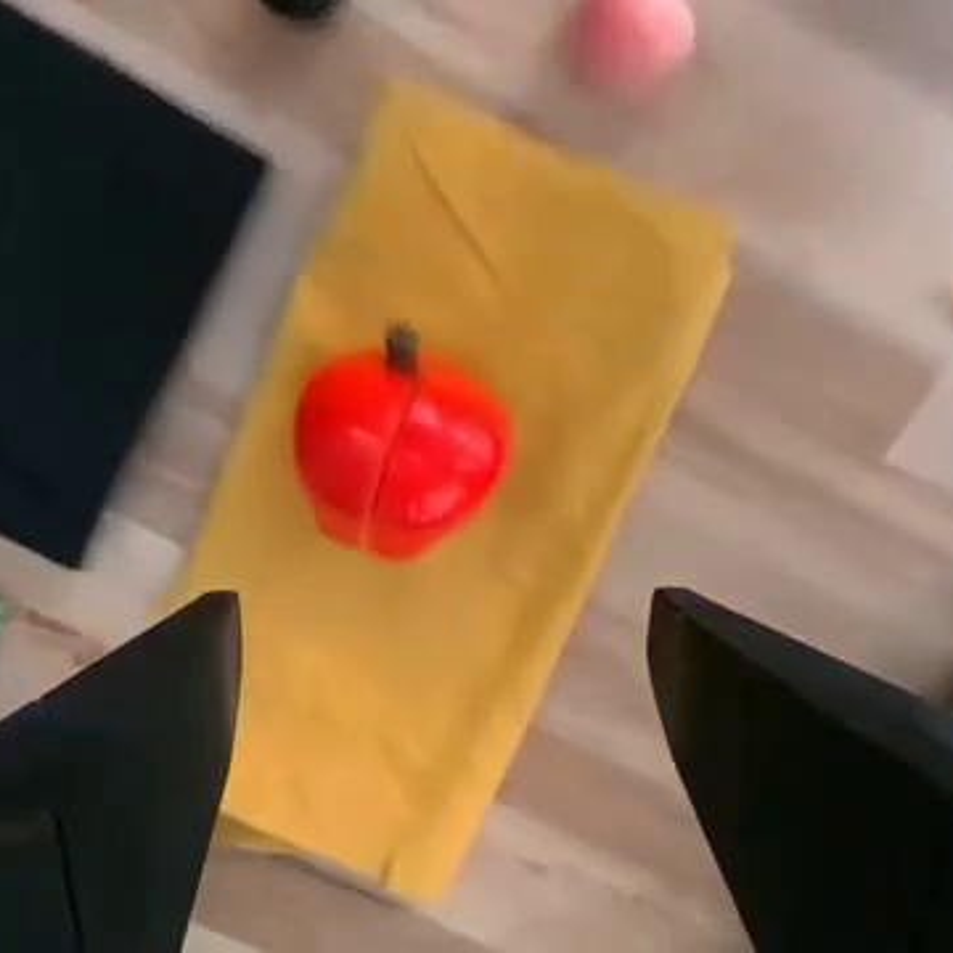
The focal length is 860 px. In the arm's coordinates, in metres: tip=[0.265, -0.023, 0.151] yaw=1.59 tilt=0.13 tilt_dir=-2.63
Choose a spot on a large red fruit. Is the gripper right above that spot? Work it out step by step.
Large red fruit: pixel (401, 443)
Going straight down, the gripper lands at: (442, 440)
Error right in the picture ≈ -0.010 m
Error up in the picture ≈ 0.000 m
Picture right, in the arm's axes = (cos(yaw), sin(yaw)) = (cos(1.59), sin(1.59)) = (-0.019, 1.000)
Picture up, in the arm's axes = (-sin(yaw), cos(yaw)) = (-1.000, -0.019)
Move = error right · picture right + error up · picture up = -0.010 · (-0.019, 1.000) + 0.000 · (-1.000, -0.019) = (0.000, -0.010) m
Goal = tip + move = (0.265, -0.023) + (0.000, -0.010) = (0.265, -0.033) m
Length of the move = √(0.000² + (-0.010)²) = 0.010 m
Lined up (within 0.02 m)? 0.010 < 0.02, so yes
